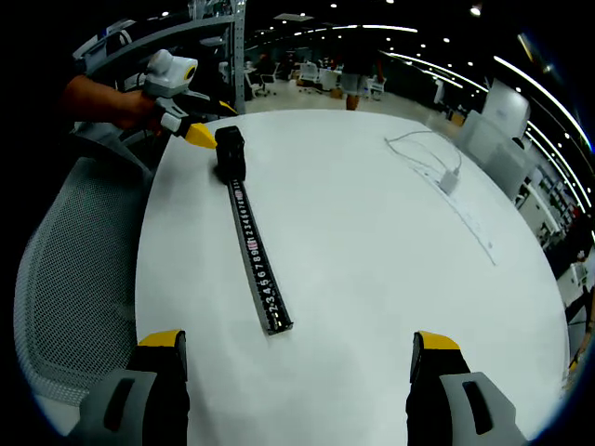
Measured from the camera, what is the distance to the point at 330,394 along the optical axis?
0.138 meters

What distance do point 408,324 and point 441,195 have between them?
32.0cm

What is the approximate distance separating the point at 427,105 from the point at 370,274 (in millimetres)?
6225

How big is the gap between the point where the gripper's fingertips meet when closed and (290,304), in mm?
70

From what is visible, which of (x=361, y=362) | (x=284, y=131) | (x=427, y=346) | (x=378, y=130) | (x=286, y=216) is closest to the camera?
(x=427, y=346)

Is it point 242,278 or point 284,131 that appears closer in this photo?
point 242,278

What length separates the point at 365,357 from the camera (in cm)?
16.2

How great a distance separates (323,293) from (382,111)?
3.910 metres

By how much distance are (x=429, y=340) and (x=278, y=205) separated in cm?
24.5

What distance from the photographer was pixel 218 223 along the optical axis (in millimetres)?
250

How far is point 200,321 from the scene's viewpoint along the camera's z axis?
170 mm

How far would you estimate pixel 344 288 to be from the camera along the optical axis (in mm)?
209

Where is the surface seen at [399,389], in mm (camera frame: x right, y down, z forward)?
(102, 159, 137)

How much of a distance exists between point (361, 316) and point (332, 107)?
3.363m

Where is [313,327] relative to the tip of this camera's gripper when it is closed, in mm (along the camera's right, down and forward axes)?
(10, 29, 54)

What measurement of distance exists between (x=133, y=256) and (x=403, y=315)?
0.380 metres

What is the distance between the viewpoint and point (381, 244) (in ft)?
0.824

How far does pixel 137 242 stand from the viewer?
0.786 feet

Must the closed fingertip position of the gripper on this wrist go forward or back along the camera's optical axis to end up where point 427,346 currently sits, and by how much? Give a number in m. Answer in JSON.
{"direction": "back", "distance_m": 0.048}

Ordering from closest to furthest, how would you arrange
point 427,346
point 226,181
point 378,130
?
point 427,346 → point 226,181 → point 378,130

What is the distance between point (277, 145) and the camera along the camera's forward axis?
396mm

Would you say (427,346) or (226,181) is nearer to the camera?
(427,346)

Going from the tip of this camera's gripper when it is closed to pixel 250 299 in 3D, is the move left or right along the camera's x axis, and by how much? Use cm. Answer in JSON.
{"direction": "left", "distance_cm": 5.5}

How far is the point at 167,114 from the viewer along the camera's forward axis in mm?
188

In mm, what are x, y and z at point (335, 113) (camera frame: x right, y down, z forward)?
(127, -440, 603)

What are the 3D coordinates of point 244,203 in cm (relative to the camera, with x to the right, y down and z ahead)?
(-7.7, -4.4, 26.1)

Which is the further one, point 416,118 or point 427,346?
point 416,118
